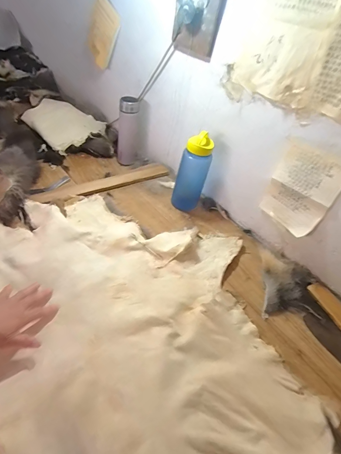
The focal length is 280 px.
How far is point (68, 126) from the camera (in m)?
1.03
